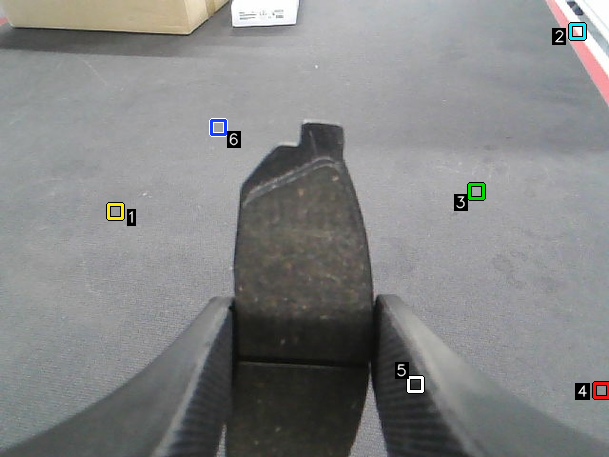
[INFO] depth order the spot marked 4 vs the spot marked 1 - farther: the spot marked 1
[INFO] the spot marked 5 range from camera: 8.5 cm
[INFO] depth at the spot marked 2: 90.4 cm
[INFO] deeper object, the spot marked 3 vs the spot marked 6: the spot marked 6
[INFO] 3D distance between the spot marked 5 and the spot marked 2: 103.0 cm
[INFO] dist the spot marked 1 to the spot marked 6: 21.3 cm
